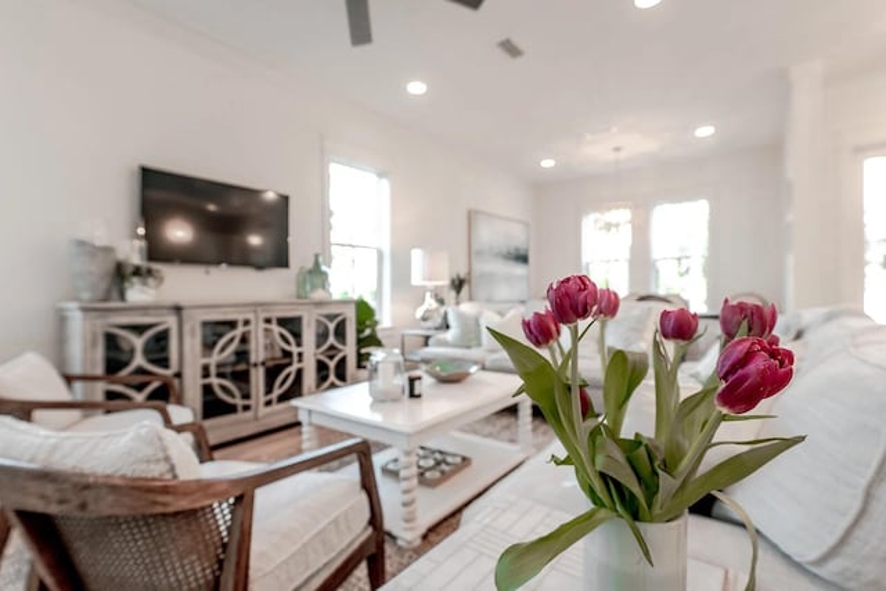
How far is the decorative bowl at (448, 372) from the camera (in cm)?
245.5
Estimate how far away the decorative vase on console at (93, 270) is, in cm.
243.2
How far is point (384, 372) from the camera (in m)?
2.07
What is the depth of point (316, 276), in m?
3.55
